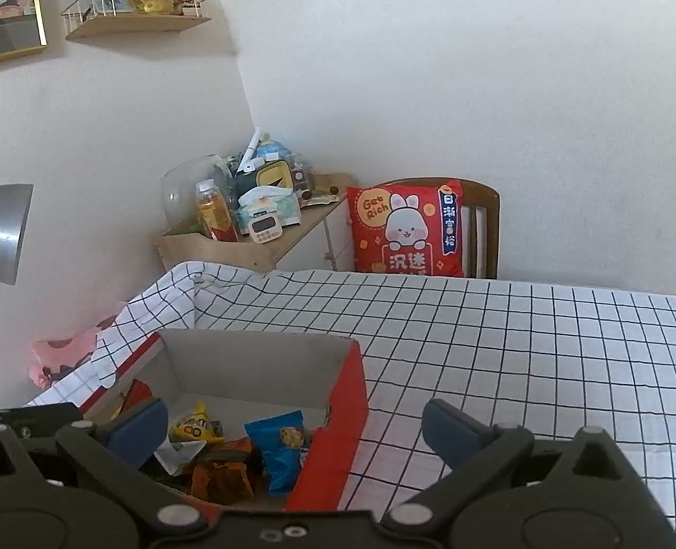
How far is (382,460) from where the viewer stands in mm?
376

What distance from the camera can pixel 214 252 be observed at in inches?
34.26

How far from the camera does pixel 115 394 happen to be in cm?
39.5

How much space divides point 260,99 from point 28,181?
87.9 cm

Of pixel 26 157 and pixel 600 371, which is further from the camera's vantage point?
pixel 26 157

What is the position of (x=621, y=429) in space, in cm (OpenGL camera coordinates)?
(32.4, -16.0, -33.2)

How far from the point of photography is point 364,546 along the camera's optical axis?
0.048 meters

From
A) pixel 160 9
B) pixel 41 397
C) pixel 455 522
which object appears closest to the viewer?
pixel 455 522

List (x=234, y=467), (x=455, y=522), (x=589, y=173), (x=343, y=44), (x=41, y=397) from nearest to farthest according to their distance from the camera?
(x=455, y=522) < (x=234, y=467) < (x=41, y=397) < (x=589, y=173) < (x=343, y=44)

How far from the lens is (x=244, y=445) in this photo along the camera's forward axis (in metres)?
0.359

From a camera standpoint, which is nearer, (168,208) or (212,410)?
(212,410)

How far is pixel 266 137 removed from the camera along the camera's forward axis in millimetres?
1319

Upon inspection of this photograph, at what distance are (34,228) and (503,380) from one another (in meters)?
0.881

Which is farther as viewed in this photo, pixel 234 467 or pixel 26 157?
pixel 26 157

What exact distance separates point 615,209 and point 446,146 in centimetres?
59.2

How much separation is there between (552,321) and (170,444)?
53.7cm

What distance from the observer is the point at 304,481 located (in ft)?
0.843

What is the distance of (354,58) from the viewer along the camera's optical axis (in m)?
1.127

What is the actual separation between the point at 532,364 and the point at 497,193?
0.749 metres

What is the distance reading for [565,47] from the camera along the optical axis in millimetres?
869

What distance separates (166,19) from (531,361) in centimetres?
111.4

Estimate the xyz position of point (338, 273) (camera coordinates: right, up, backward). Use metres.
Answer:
(0.001, 0.002, -0.778)

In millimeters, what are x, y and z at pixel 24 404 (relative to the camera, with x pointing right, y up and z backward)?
(-639, -255, -585)
